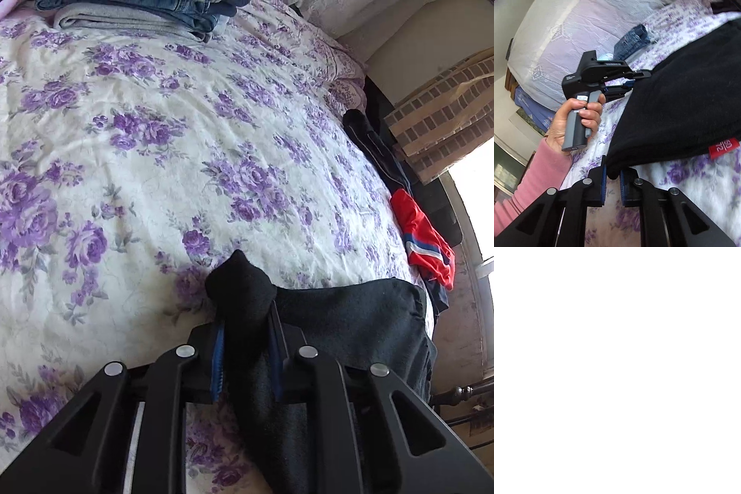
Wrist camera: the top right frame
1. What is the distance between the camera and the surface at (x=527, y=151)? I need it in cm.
132.2 centimetres
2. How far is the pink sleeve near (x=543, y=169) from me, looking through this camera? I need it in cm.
19.7 centimetres
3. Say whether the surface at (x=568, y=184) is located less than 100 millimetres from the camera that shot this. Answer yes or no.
no
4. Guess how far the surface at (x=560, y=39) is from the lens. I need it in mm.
704 millimetres
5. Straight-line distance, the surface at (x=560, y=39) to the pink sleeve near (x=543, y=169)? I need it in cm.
100.4 centimetres
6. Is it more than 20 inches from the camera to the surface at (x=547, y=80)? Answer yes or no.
yes
